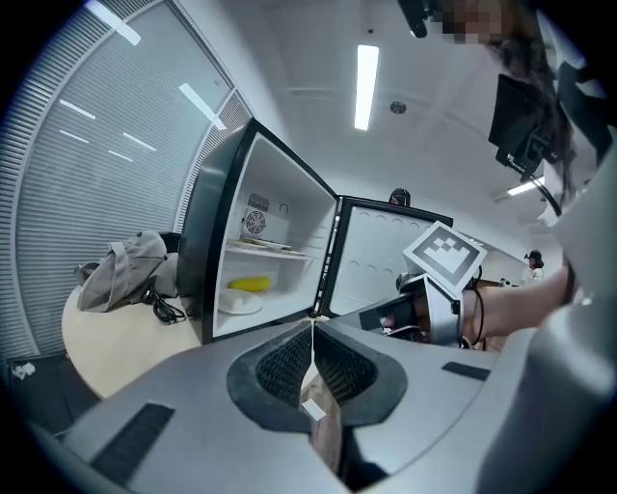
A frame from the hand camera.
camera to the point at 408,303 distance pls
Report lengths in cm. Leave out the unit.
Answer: 11.7
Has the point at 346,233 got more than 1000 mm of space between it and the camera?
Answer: no
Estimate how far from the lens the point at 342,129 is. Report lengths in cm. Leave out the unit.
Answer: 265.7
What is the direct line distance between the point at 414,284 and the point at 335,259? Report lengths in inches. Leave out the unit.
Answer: 15.6
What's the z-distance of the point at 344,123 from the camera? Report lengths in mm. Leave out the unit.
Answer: 2475
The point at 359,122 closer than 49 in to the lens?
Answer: no
